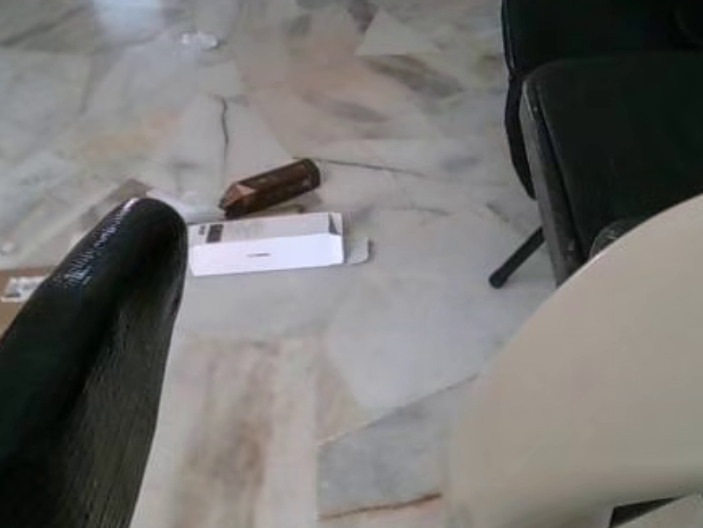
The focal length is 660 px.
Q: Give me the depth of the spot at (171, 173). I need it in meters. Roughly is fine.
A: 1.38 meters.
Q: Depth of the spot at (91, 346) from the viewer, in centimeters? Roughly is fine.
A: 7 centimeters.
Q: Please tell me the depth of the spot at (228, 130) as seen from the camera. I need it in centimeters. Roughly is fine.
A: 146 centimeters.
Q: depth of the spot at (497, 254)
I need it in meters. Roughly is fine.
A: 1.10 meters.
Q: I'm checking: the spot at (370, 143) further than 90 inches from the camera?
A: No.
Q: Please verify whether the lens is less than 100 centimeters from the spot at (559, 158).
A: Yes.
